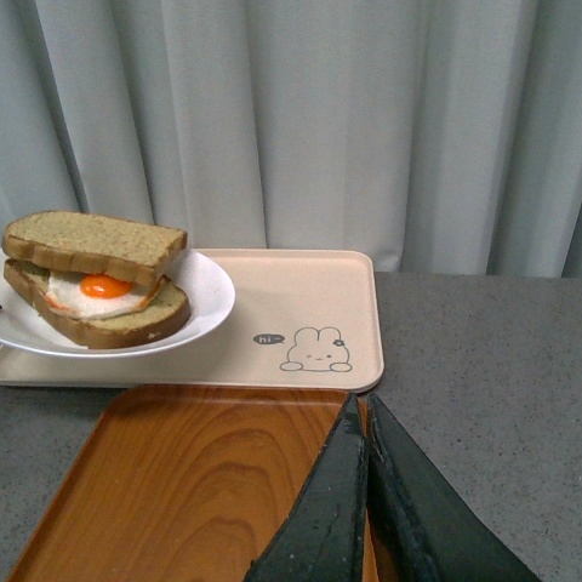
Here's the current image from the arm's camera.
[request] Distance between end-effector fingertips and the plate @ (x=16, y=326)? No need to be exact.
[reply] Approx. 0.37 m.
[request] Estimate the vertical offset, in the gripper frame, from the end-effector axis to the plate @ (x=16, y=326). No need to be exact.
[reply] Down: 0.14 m.
